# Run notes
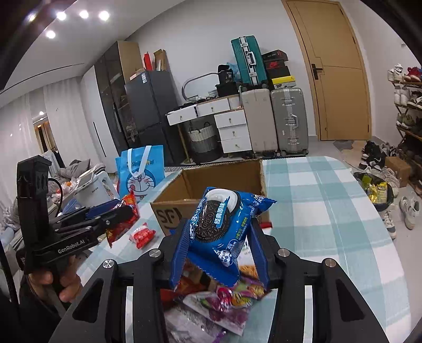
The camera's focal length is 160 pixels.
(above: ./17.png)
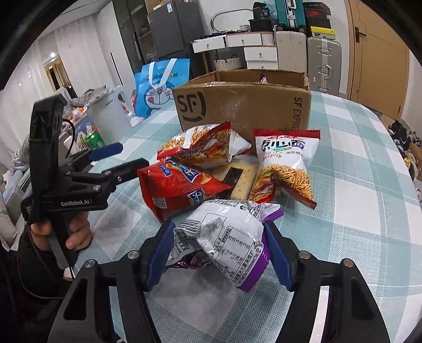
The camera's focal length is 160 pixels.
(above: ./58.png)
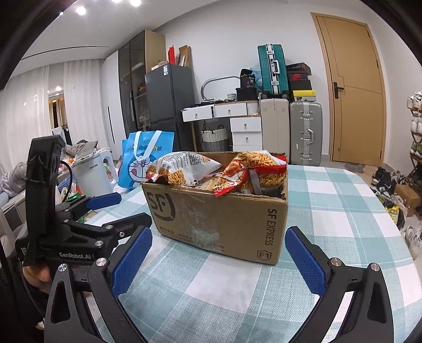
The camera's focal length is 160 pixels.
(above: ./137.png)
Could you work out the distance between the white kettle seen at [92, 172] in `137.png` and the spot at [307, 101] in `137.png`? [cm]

192.8 centimeters.

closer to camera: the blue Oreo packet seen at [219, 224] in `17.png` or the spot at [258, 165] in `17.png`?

The blue Oreo packet seen at [219, 224] in `17.png`.

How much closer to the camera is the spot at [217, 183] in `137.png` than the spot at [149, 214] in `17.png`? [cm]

28.9 centimeters.

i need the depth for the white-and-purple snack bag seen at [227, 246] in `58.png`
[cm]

9.5 centimeters.

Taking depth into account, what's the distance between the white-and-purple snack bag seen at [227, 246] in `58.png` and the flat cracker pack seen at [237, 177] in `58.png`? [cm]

11.6 centimeters.

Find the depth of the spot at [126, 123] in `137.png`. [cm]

271.1 centimeters.

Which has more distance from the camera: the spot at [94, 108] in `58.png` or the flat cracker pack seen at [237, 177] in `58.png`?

The spot at [94, 108] in `58.png`.

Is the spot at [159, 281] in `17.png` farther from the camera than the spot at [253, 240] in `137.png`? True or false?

False.

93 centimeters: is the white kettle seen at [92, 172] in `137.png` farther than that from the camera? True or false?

False.

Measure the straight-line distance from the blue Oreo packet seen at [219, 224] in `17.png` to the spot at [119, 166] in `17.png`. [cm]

80.9 centimeters.

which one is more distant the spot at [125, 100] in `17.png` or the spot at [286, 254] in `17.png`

The spot at [125, 100] in `17.png`.

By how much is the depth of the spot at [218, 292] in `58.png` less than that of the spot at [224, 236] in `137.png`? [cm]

7.1 centimeters.

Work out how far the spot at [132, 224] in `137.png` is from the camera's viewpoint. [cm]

14.2 centimeters.

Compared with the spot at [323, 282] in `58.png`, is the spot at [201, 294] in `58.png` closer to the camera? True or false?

False.

